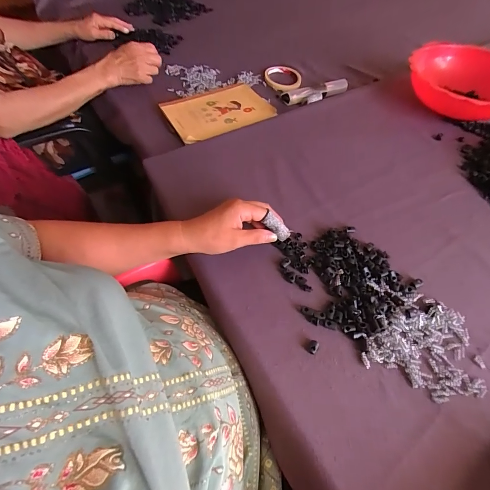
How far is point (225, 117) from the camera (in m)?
0.607
